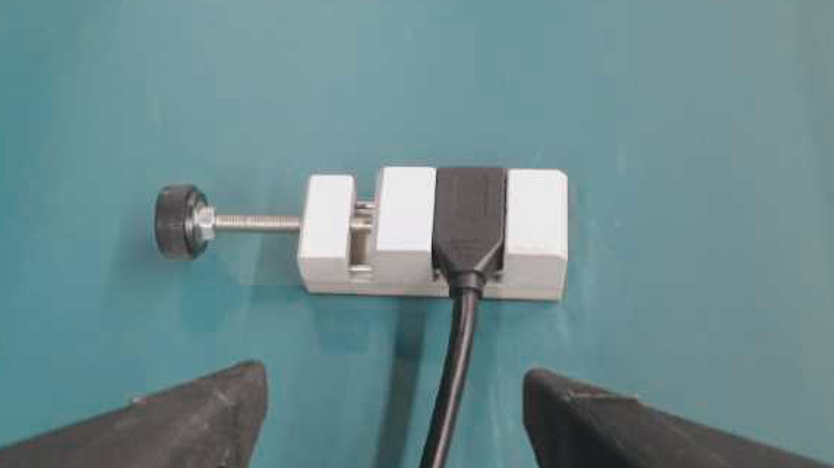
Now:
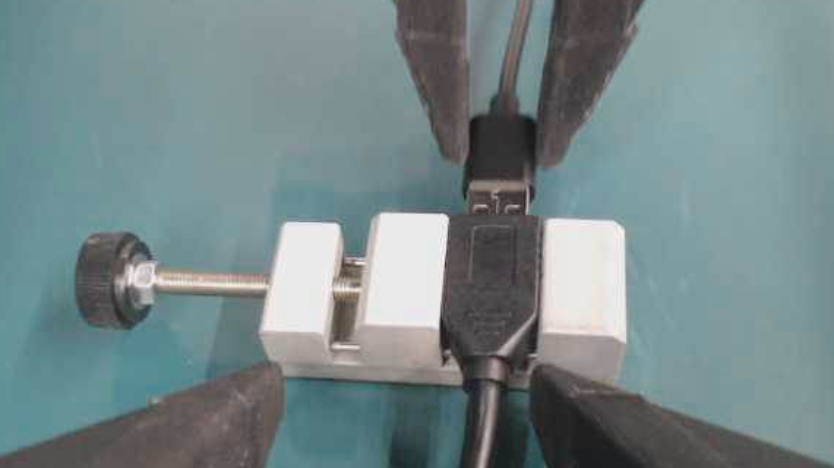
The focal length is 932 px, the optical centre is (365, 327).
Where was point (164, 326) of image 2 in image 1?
[222, 255]
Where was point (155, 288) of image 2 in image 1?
[215, 227]
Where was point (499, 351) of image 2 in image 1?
[476, 267]
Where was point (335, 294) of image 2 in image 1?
[352, 229]
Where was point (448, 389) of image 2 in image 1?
[438, 298]
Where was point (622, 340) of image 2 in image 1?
[565, 257]
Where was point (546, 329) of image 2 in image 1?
[510, 251]
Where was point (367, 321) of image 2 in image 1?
[377, 248]
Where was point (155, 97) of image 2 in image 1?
[199, 75]
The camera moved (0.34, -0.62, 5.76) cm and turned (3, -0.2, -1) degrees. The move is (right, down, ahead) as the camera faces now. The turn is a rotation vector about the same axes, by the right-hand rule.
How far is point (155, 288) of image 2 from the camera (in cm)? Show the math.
Match in image 1: (215, 227)
Lens distortion: small
With the camera's turn undone = (215, 227) rotated by (-3, 0.2, 1) degrees = (220, 274)
Disparity in x = 220 − 155 = 65 px
Pixels from centre = 220 − 365 = -145 px
Depth = (focal length × move right − pixels from centre × move ahead) / disparity = (932 × 0.34 − (-145) × 5.76) / 65 = (316.88 − (-835.2)) / 65 = 1152.08 / 65 = 17.7 cm
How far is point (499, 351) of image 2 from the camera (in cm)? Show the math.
Match in image 1: (476, 267)
Lens distortion: small
With the camera's turn undone = (476, 267) rotated by (-3, 0.2, 1) degrees = (480, 318)
Disparity in y = 318 − 351 = -33 px
Pixels from centre = 318 − 327 = -9 px
Depth = (focal length × move down − pixels from centre × move ahead) / disparity = (932 × (-0.62) − (-9) × 5.76) / (-33) = (-577.84 − (-51.84)) / (-33) = -526 / (-33) = 15.9 cm
